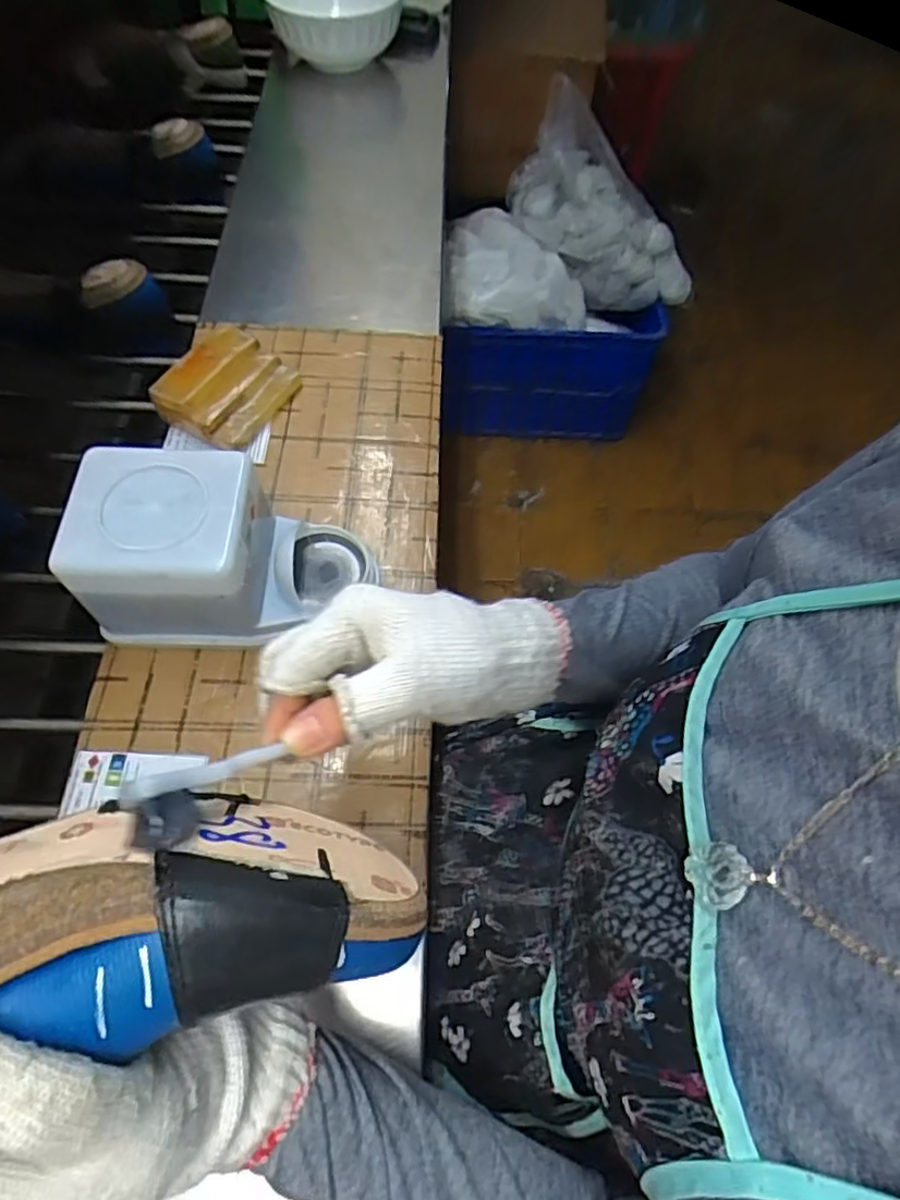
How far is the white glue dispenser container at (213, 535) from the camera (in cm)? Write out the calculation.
Opposite edges: (48, 557), (378, 567)
Real size ≈ 22.4 cm
Apparent size = √((378 − 48)² + (567 − 557)²) = 330 px
Focal length ≈ 670 px
Distance = focal length × real size / apparent size = 670 × 22.4 / 330 = 45.5 cm
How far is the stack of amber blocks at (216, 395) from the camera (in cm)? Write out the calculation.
Opposite edges: (256, 338), (179, 429)
Real size ≈ 10.2 cm
Apparent size = √((256 − 179)² + (429 − 338)²) = 119 px
Distance = focal length × real size / apparent size = 670 × 10.2 / 119 = 57.4 cm
